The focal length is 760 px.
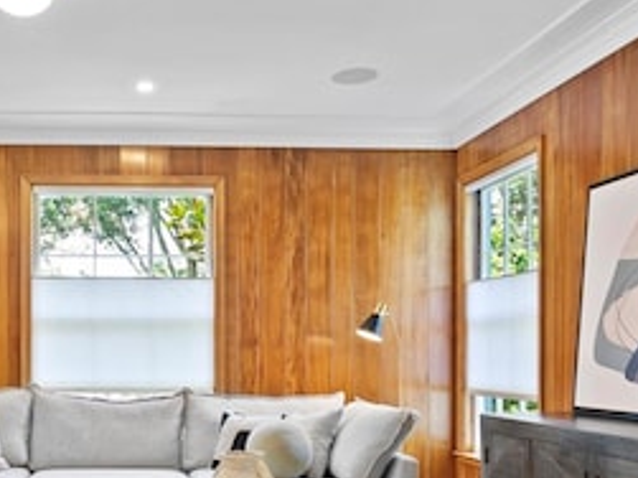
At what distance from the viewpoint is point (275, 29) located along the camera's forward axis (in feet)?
12.1

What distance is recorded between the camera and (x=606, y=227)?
3766mm

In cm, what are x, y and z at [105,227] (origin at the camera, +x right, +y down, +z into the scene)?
(-142, -8, 494)

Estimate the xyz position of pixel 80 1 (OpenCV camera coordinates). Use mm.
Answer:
(-1018, -998, 3233)

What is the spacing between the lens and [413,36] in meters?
3.96

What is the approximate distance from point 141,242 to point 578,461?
302 cm

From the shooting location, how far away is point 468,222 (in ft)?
17.4

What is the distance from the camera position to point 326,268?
513 centimetres

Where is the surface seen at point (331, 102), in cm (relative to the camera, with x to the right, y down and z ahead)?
(3, -79, 480)

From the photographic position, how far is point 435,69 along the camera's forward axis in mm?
4406

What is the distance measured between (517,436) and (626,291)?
2.48 feet

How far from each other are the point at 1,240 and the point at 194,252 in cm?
127

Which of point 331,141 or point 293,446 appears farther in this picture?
point 331,141

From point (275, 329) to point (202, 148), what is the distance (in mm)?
1277

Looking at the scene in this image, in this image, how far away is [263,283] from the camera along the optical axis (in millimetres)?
5017

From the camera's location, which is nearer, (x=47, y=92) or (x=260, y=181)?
(x=47, y=92)

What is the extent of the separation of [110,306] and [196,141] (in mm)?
1213

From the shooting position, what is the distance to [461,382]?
5.16 m

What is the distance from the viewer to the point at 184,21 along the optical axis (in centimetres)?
353

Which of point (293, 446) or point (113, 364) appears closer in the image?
point (293, 446)

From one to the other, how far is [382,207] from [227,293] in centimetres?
118
